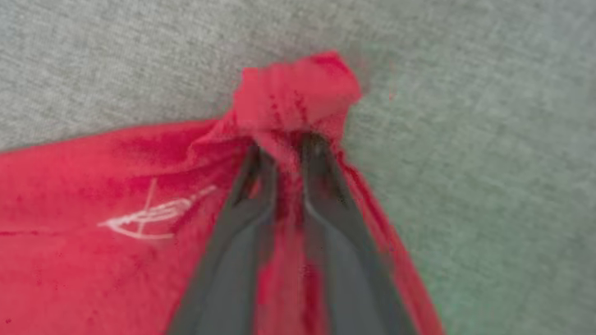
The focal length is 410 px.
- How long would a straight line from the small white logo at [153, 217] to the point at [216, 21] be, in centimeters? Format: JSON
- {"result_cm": 4.6}
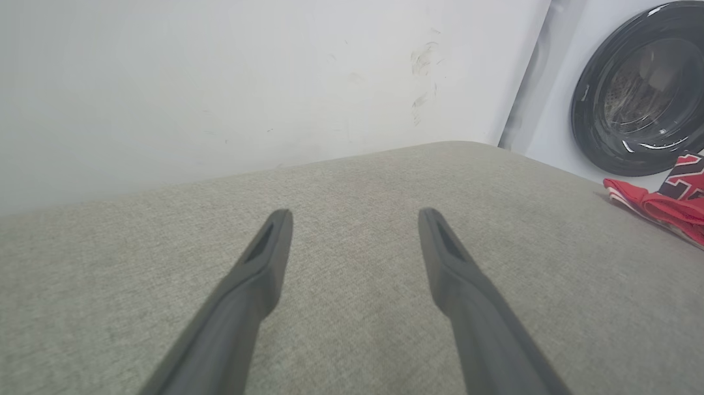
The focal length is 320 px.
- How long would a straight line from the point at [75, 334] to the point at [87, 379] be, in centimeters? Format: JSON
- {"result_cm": 2.6}
